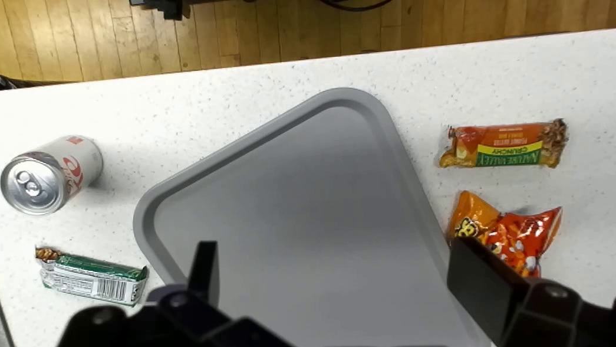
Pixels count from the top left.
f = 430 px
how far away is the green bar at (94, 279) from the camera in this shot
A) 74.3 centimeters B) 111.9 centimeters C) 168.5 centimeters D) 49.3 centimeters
D) 49.3 centimeters

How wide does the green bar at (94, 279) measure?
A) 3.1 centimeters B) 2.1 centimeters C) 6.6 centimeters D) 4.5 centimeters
D) 4.5 centimeters

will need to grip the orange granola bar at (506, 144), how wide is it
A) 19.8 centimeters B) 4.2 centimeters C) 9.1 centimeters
B) 4.2 centimeters

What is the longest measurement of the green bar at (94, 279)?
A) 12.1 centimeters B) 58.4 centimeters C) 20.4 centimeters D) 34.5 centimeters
A) 12.1 centimeters

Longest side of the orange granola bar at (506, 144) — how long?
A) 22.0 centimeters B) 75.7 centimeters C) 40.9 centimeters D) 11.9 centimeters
D) 11.9 centimeters

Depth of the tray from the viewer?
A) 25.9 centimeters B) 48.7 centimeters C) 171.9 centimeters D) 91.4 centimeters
B) 48.7 centimeters

